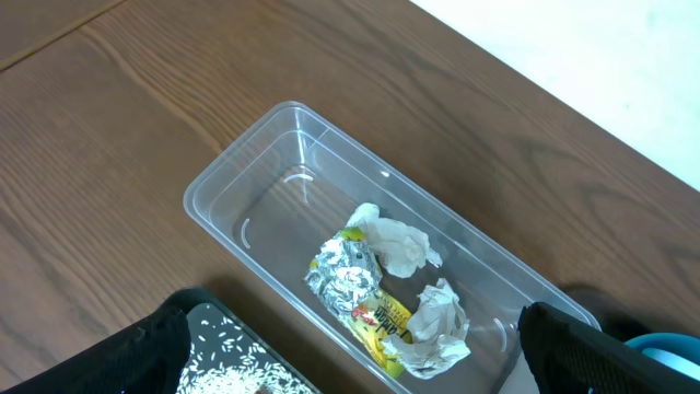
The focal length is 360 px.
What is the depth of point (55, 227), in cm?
34.7
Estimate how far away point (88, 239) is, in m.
0.35
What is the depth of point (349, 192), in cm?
37.8
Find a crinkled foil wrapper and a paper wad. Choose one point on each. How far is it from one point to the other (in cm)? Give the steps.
Crinkled foil wrapper: at (343, 277), depth ≈ 31.5 cm
Paper wad: at (439, 324), depth ≈ 31.7 cm
Offset in the image plane ≈ 9.5 cm
Depth offset = 31.7 - 31.5 = 0.2 cm
Distance = sqrt(offset in the image plane^2 + depth offset^2) = sqrt(9.5^2 + 0.2^2) = 9.5 cm
